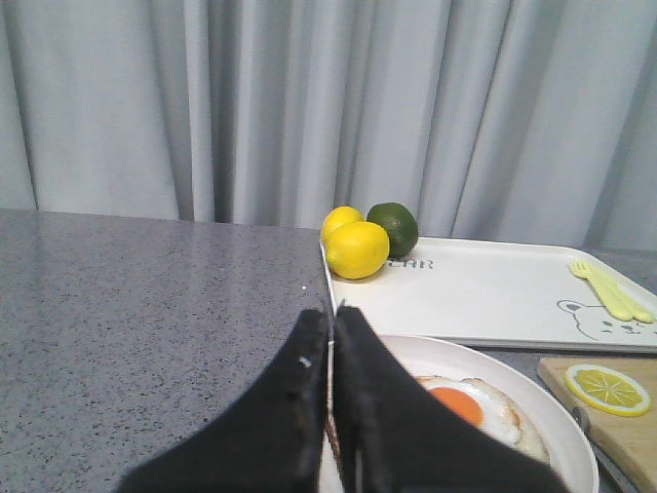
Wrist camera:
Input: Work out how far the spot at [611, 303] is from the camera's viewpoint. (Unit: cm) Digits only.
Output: 55.6
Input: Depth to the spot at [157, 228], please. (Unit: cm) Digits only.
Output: 68.0
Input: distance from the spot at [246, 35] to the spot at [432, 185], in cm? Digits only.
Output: 33.5
